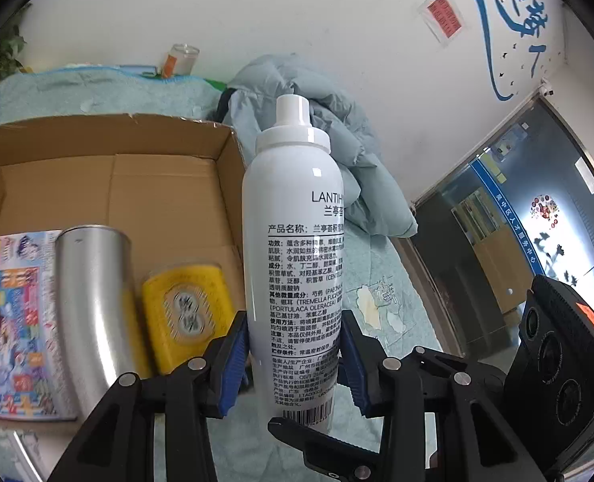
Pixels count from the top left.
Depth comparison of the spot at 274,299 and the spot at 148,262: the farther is the spot at 148,262.
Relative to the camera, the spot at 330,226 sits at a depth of 9.5 centimetres.
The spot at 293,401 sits 9.4 centimetres from the camera.
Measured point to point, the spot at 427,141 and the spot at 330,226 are 176.6 centimetres apart.
